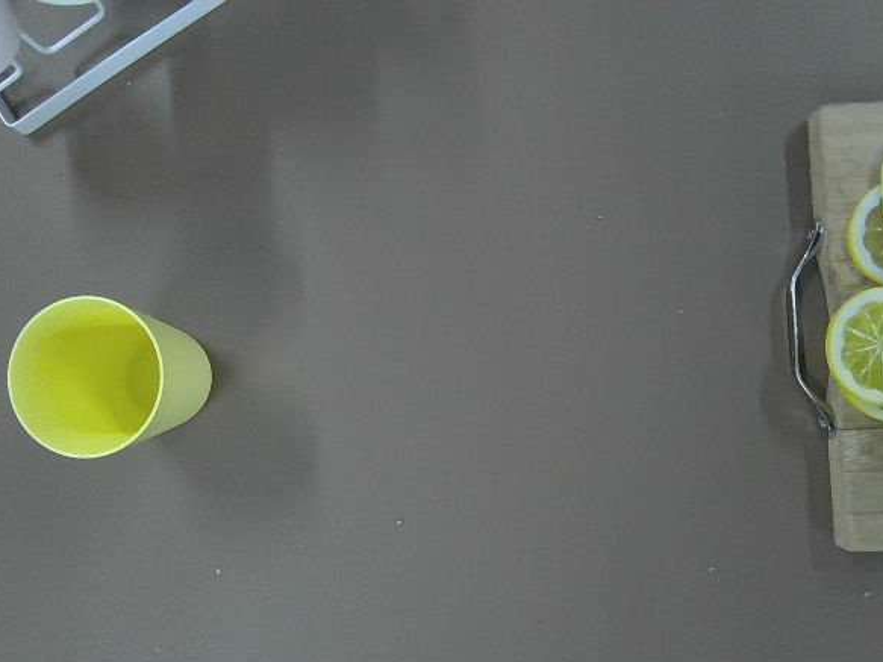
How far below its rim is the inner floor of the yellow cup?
0.079m.
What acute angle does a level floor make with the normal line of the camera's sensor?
84 degrees.
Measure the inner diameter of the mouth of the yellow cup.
0.070m.
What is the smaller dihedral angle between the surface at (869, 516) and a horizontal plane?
1 degree.
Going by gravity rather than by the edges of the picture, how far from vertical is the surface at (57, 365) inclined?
7 degrees.
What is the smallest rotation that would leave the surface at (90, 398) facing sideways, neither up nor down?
7 degrees.
